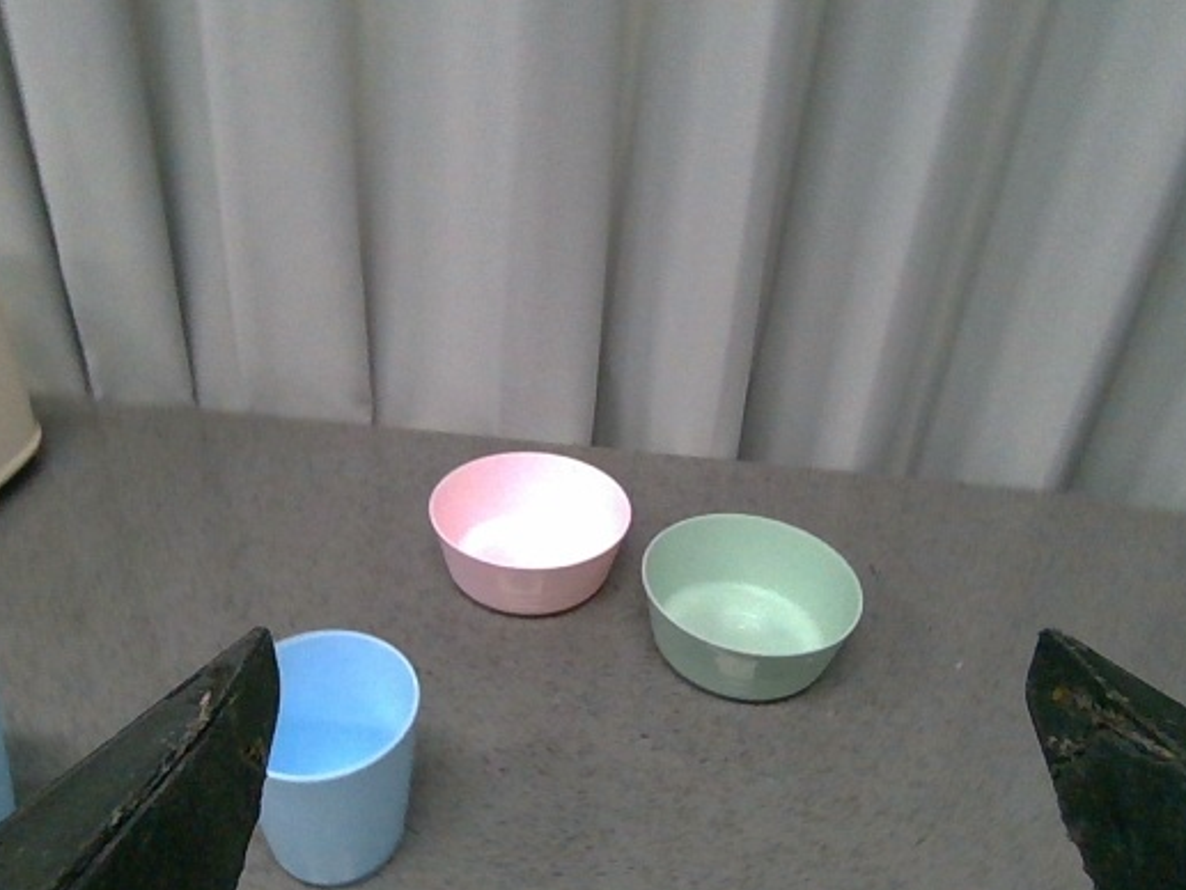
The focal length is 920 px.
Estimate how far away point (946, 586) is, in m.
0.58
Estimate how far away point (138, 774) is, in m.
0.07
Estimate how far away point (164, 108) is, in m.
0.62
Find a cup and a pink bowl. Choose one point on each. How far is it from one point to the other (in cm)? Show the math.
Cup: pixel (338, 781), depth ≈ 33.2 cm
Pink bowl: pixel (531, 524), depth ≈ 60.0 cm
Difference in the image plane ≈ 9.5 cm
Depth difference = 60.0 - 33.2 = 26.8 cm
Straight-line distance = √(difference in the image plane² + depth difference²) = √(9.5² + 26.8²) = 28.4 cm
